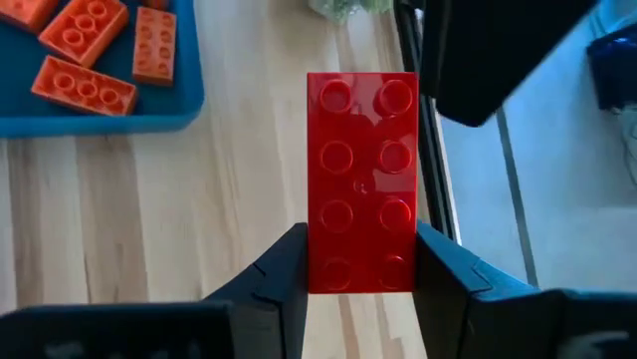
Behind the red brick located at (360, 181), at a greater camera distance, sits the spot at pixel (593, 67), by 85.5 inches.
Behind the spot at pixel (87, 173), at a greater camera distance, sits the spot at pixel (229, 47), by 2.6 inches.
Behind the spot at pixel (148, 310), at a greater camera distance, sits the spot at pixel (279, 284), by 1.2 inches.
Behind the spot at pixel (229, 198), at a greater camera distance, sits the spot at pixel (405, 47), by 4.3 inches.
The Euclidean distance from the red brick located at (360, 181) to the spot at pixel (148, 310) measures 2.6 inches.
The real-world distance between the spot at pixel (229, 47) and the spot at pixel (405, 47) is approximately 9.1 inches.
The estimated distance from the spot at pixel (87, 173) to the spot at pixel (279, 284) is 11.4 inches.
